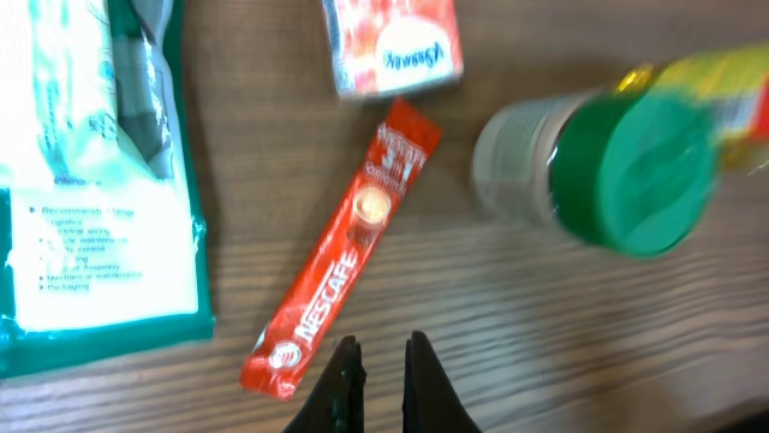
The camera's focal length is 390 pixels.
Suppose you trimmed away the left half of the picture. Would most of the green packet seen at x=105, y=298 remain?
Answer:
no
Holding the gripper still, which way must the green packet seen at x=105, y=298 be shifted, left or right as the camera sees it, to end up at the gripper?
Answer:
right
